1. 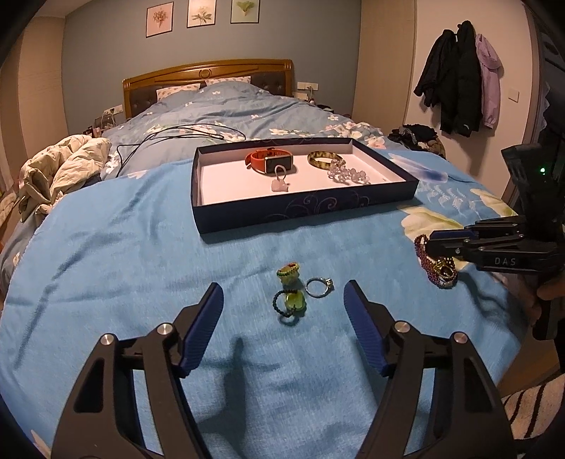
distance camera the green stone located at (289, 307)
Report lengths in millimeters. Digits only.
143
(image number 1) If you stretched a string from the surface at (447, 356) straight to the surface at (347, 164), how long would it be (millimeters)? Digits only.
351
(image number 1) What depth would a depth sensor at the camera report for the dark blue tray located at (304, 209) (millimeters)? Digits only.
228
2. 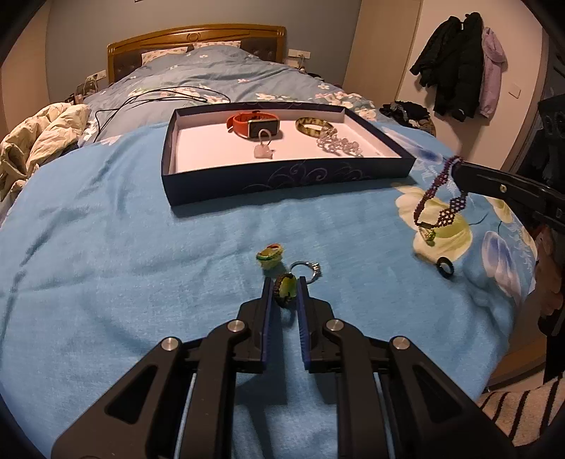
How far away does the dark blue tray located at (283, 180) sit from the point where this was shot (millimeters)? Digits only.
196
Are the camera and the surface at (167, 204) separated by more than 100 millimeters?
yep
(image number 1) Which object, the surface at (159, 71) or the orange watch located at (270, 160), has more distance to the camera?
surface at (159, 71)
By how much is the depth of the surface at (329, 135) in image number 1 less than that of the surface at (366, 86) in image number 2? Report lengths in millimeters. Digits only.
1040
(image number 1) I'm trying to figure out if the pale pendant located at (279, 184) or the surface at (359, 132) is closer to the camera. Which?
pale pendant located at (279, 184)
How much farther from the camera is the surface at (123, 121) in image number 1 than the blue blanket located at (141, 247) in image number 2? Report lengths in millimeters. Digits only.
1530
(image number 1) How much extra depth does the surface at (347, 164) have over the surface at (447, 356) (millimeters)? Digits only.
308
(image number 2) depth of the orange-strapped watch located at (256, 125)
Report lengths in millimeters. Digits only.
254
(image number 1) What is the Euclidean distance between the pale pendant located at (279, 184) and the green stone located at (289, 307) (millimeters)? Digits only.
170
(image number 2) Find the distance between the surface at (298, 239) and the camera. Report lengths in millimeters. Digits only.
166
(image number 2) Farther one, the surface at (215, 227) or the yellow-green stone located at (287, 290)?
surface at (215, 227)
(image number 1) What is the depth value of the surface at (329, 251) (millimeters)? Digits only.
196
